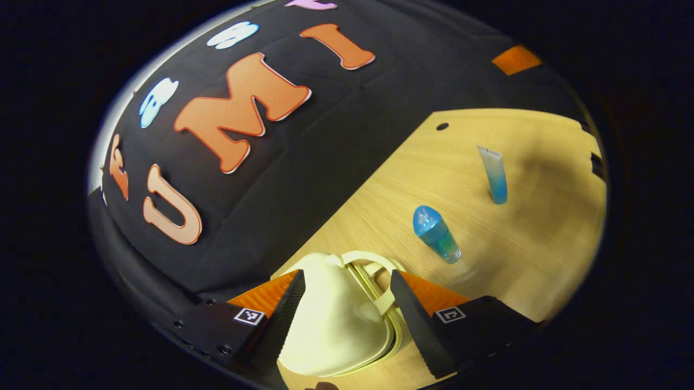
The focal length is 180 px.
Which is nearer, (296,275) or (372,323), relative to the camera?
(296,275)

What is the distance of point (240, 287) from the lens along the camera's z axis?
0.614 meters

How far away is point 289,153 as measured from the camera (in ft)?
1.621

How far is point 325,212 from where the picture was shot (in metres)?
0.636

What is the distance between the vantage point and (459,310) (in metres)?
0.057

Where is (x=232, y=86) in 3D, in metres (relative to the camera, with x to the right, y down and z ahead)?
(-0.331, -0.371, 0.320)

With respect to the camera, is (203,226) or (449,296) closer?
(449,296)

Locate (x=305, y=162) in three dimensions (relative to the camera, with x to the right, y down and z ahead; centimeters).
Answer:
(-12.8, -12.8, 52.5)

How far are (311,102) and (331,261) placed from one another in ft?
1.571

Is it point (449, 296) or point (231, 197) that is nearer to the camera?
point (449, 296)

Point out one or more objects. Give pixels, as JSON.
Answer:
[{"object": "closed cream suitcase", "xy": [331, 325]}, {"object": "bench", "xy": [542, 238]}]

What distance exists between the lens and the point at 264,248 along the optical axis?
61.3 cm

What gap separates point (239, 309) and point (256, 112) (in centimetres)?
52.2

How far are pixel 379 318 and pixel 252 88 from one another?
657 mm

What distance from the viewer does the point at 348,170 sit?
0.579 m

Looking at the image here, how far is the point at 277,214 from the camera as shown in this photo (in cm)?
58.0

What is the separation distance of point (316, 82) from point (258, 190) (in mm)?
432

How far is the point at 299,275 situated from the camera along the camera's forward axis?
0.127m
